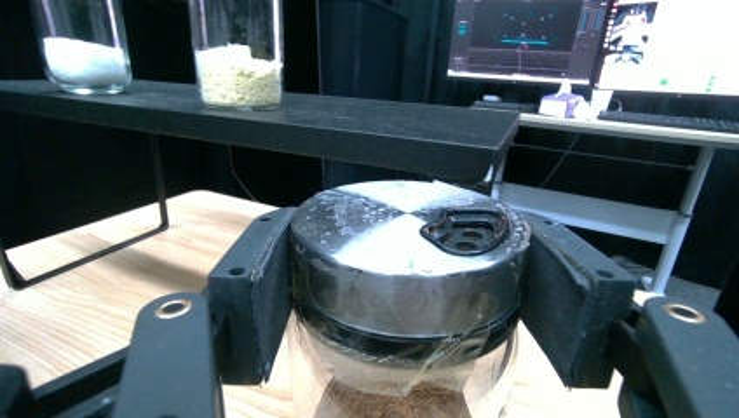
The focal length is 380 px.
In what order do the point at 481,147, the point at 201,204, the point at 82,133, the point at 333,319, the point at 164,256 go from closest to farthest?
the point at 333,319 < the point at 481,147 < the point at 164,256 < the point at 201,204 < the point at 82,133

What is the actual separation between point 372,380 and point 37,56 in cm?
135.7

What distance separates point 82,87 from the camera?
0.302 metres

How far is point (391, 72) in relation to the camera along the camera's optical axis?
194.8cm

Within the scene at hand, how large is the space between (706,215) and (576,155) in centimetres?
56.9

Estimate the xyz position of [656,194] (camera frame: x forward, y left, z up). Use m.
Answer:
(1.601, -1.231, 0.068)

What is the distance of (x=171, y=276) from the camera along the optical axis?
45.3 centimetres

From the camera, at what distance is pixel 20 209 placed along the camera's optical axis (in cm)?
103.9

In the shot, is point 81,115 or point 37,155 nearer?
point 81,115

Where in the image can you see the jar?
(410, 239)

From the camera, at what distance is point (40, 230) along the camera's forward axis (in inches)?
42.97

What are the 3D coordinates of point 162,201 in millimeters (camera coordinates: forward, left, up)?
(567, 309, 13)

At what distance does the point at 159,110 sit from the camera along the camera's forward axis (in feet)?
0.774

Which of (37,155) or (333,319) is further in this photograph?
(37,155)

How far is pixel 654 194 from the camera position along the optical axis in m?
1.604

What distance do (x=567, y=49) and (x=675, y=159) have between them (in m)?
0.627

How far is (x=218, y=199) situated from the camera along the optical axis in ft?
2.332

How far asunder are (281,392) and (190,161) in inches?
55.88
